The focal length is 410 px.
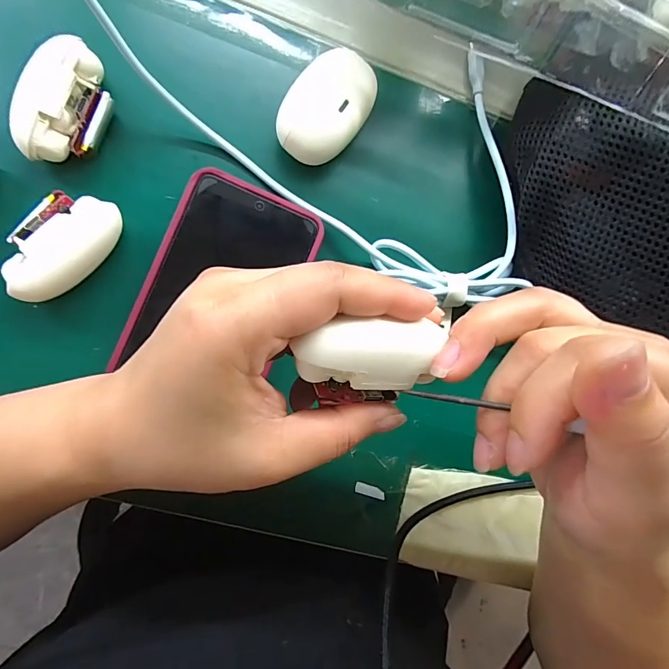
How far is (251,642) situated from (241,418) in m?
0.136

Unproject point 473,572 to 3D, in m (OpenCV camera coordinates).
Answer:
(0.087, 0.149, 0.256)

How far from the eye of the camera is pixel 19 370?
22.8cm

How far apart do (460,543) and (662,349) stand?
7.77 inches

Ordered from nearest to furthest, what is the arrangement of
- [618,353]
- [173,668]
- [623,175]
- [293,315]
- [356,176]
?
[618,353] < [293,315] < [173,668] < [623,175] < [356,176]

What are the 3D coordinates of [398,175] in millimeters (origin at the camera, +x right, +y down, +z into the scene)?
(41, -102, 264)

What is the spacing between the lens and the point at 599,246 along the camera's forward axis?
0.226 m

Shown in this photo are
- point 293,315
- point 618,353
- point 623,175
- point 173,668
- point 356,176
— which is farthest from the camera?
point 356,176

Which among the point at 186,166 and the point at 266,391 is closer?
the point at 266,391

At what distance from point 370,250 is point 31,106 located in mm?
187

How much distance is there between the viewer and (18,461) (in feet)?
0.474

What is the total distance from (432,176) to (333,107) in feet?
0.251

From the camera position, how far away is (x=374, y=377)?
0.145 metres

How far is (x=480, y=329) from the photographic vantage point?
0.476ft

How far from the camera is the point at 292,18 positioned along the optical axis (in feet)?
0.827

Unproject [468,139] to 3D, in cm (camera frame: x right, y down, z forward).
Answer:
(8.7, -12.6, 26.4)

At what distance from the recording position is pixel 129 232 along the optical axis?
24.0 centimetres

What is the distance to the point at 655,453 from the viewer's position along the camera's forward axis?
0.351 feet

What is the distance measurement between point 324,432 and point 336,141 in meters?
0.171

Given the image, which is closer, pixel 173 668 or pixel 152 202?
pixel 173 668

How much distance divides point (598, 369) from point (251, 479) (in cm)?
11.0

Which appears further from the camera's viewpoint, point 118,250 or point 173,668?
point 118,250

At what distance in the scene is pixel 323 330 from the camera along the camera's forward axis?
0.135 meters
